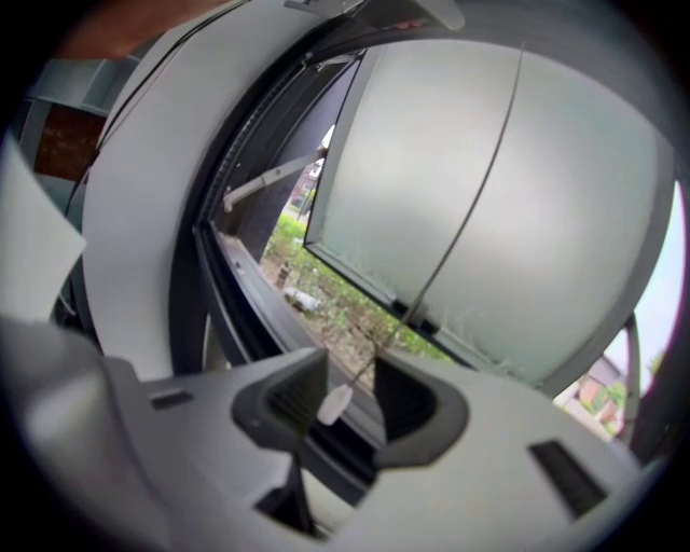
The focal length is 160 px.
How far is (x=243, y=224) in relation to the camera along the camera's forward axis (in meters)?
0.38

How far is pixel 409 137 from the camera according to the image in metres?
0.29

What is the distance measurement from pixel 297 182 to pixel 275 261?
6.789ft

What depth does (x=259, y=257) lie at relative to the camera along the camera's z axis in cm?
53.8

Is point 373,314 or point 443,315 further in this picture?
point 373,314

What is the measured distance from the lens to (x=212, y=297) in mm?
161

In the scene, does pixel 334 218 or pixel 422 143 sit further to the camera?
pixel 334 218

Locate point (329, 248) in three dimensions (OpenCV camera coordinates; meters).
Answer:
(-0.061, -0.075, 0.522)

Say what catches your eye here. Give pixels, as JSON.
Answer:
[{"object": "small white cord toggle", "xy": [334, 404]}]

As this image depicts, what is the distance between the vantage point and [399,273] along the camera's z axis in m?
0.38

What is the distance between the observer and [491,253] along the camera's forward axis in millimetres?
250

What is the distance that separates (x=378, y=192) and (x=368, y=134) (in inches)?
6.66

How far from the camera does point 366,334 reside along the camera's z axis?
176.7cm

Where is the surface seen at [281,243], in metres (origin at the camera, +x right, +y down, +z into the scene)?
(-0.946, -0.406, 2.206)

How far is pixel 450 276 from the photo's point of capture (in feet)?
1.01

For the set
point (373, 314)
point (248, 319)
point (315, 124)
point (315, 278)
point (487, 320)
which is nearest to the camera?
point (248, 319)

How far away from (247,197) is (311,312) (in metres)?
1.75

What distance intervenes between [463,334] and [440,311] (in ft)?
0.25
